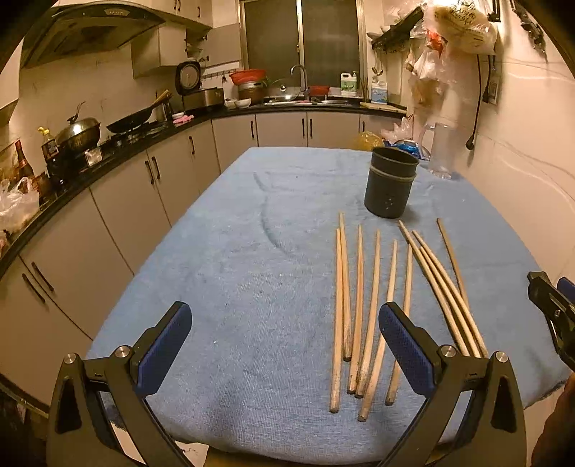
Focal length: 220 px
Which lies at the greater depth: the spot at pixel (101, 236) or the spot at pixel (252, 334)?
spot at pixel (101, 236)
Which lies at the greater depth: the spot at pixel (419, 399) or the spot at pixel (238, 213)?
spot at pixel (238, 213)
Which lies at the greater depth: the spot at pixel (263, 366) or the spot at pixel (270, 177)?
spot at pixel (270, 177)
